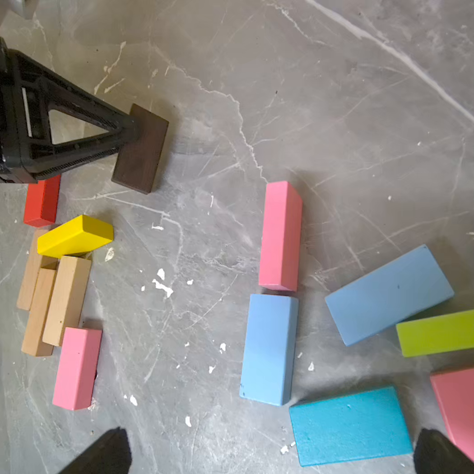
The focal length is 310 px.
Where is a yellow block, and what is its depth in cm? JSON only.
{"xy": [74, 235], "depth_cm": 26.0}
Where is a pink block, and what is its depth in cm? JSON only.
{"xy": [78, 367], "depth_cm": 24.9}
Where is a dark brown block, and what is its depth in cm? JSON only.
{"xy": [141, 149], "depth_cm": 25.8}
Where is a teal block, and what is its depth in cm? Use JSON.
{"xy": [350, 426], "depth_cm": 15.9}
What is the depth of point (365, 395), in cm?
15.8
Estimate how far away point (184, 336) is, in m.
0.23
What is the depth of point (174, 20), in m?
0.30
